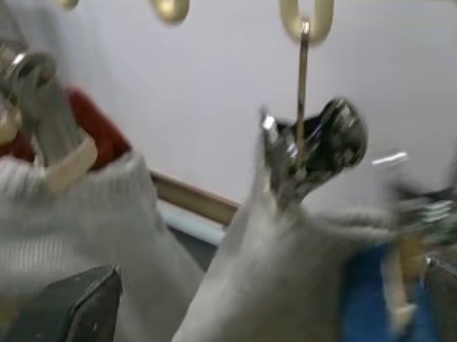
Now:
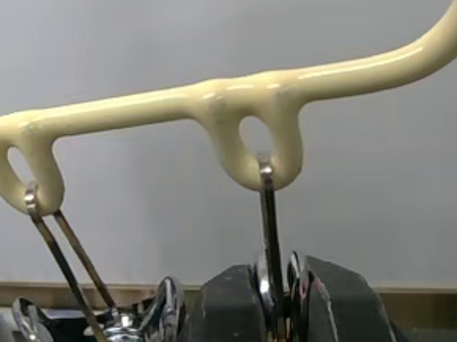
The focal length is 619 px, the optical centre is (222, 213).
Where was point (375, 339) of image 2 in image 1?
on the gripper
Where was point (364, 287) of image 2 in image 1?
on the gripper
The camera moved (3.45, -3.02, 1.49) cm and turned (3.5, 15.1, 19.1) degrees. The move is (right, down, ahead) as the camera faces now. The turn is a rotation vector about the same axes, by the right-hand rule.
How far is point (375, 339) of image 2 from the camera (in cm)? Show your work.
In image 1: it moves with the camera, so can't triangulate
Depth ~ 7.6 cm
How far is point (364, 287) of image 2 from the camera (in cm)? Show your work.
In image 1: it moves with the camera, so can't triangulate
Depth ~ 8.7 cm
